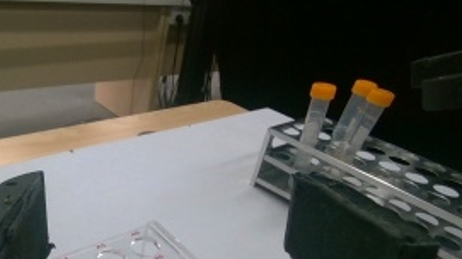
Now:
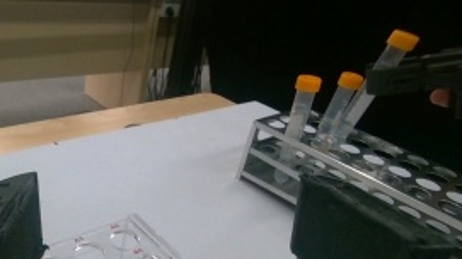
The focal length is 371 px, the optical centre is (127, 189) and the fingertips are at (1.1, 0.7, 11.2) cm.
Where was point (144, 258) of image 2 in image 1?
out of view
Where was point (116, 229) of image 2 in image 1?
[137, 236]
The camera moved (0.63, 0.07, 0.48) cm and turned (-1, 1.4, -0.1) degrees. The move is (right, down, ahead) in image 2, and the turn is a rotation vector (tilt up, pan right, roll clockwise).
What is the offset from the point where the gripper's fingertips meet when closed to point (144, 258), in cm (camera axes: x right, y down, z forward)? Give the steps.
Match in image 1: out of view, so can't triangulate
Depth by eye ~ 20.4 cm
Right of the camera = (x - centre x) * depth / focal length = (144 - 127) * 20.4 / 371 = 0.9 cm
Down from the camera = (y - centre y) * depth / focal length = (258 - 189) * 20.4 / 371 = 3.8 cm
Offset = (right, down, depth) - fingertips = (0.9, 3.8, 20.4) - (1.1, 0.7, 11.2) = (-0.2, 3.1, 9.2) cm
Would the fingertips close on that exact spot? no
